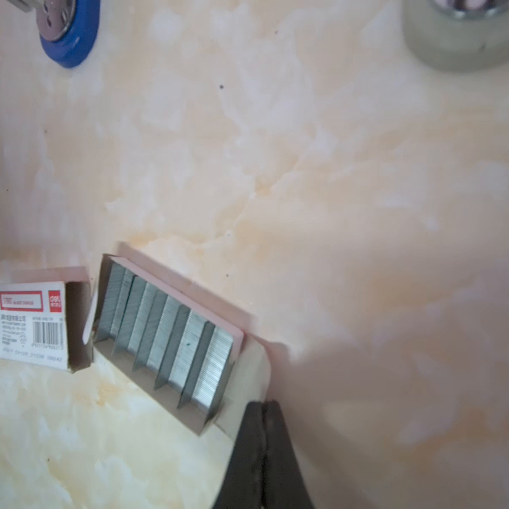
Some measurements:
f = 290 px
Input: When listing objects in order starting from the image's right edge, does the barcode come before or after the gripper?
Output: after
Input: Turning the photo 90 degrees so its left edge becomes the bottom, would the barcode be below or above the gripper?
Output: below
